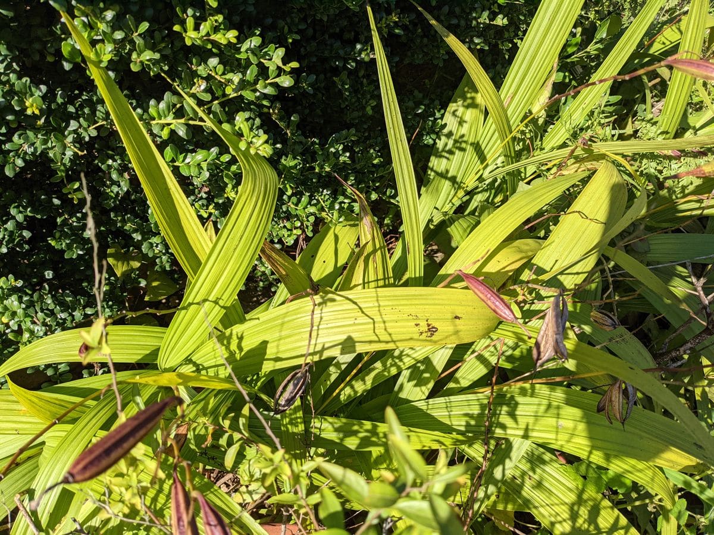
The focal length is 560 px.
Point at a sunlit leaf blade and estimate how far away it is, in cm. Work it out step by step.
Pixel: (346, 328)
Opposite edges: (181, 368), (485, 307)
Apparent span = sqrt((485 - 181)**2 + (368 - 307)**2) = 310 px
True span ~ 18.0 cm
Distance from the camera = focal length * true span / apparent span = 560 * 18.0 / 310 = 32.5 cm
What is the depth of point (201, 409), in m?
0.356
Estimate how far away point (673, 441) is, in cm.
36.2
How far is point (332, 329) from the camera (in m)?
0.325
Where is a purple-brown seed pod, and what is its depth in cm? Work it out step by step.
Pixel: (117, 442)
Opposite edges: (63, 482), (175, 396)
Apparent span = sqrt((175 - 63)**2 + (482 - 396)**2) = 141 px
True span ~ 5.2 cm
Distance from the camera = focal length * true span / apparent span = 560 * 5.2 / 141 = 20.7 cm
